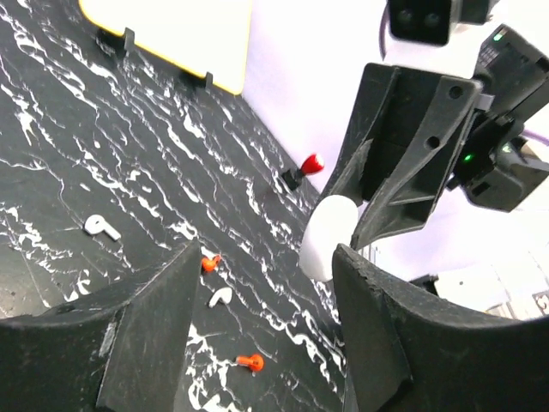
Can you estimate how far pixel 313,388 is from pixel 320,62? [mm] 580
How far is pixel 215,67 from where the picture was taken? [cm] 57.2
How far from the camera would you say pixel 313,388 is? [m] 0.417
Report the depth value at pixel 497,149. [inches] 11.6
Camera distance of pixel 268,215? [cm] 54.1
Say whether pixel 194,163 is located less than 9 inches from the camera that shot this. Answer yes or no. no
